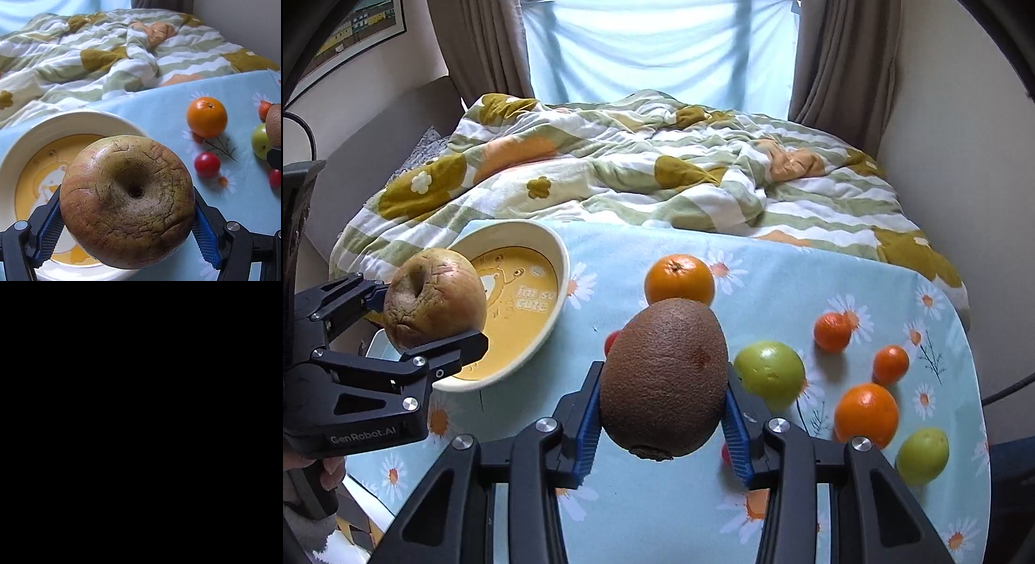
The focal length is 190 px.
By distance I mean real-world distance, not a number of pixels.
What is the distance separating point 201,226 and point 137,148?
50mm

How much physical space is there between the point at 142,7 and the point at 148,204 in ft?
4.812

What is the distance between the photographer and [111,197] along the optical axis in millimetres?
72

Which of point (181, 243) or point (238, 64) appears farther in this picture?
point (238, 64)

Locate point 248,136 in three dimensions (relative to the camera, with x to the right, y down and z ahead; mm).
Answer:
(175, -7, 272)

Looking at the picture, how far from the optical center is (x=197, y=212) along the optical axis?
0.292ft

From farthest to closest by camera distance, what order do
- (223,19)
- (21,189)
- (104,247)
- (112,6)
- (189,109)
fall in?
(112,6), (223,19), (189,109), (21,189), (104,247)

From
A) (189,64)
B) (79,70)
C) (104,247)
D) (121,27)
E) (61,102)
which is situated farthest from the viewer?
(121,27)

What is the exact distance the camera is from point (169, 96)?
306 millimetres

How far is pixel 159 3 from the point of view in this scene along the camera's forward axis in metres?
1.141

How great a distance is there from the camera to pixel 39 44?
0.654 metres

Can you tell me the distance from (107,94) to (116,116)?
0.855 ft

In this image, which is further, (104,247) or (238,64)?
(238,64)

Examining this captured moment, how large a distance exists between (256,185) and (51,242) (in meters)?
0.253

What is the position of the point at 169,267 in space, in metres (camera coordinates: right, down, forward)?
(0.033, 0.133, 0.166)

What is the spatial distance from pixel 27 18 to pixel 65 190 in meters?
1.446

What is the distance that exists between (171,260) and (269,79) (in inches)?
17.84

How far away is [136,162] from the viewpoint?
8.6 cm

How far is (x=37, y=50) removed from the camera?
64.1 centimetres

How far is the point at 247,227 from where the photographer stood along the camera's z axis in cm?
19.2

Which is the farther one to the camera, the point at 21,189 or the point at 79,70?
the point at 79,70

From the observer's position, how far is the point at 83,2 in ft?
3.482

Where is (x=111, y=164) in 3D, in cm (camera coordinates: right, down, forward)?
(-1.2, 1.0, 8.2)
